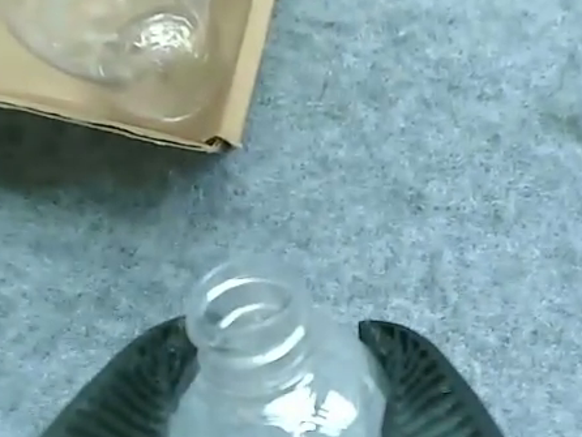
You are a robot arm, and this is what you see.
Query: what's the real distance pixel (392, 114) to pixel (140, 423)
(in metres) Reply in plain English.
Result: The estimated distance from pixel (140, 423) to pixel (392, 114) is 0.138 m.
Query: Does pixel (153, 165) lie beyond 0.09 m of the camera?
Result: Yep.
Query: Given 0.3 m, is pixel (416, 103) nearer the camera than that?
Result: Yep.
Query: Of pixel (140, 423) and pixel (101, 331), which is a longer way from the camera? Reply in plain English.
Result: Seen from the camera, of pixel (140, 423) and pixel (101, 331) the further one is pixel (101, 331).
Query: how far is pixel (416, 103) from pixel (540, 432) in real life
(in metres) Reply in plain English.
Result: Pixel (416, 103) lies at a distance from pixel (540, 432) of about 0.125 m.
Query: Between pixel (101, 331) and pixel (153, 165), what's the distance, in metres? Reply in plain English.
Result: Pixel (101, 331) and pixel (153, 165) are 0.057 m apart.
